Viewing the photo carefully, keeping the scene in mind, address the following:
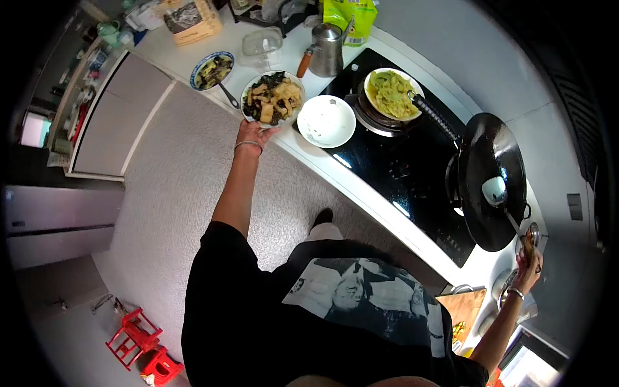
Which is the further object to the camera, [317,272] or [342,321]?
[317,272]

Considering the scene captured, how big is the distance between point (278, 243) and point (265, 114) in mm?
1063

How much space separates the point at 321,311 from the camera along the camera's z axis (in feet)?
0.66

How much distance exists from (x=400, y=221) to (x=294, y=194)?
913 millimetres

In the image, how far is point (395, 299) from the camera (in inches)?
8.77

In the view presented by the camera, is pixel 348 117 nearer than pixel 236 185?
No

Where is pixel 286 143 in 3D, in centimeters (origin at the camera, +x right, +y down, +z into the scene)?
(-6.3, -17.0, 55.5)

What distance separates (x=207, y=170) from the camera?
4.473ft

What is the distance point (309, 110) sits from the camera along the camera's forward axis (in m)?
0.51

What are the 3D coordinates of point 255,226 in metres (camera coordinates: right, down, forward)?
(-0.380, 0.169, 1.373)

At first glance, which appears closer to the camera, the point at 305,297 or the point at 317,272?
the point at 305,297

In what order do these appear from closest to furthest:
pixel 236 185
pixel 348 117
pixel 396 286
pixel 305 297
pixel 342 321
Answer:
pixel 342 321 → pixel 305 297 → pixel 396 286 → pixel 236 185 → pixel 348 117

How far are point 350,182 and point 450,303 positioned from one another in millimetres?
574

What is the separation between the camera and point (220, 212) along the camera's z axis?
37.2cm

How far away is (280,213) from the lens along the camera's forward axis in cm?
137.2

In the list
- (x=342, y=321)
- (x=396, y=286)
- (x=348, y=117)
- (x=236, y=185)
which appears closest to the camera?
(x=342, y=321)

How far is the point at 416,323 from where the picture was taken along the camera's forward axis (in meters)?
0.18

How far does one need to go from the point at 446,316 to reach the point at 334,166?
1.509ft

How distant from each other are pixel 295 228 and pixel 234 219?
1013 millimetres

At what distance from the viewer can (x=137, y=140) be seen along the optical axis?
139.1 centimetres

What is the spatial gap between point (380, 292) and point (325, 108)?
0.48 m

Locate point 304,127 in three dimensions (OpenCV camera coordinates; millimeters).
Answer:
(-12, -201, 503)

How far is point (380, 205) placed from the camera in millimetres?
538
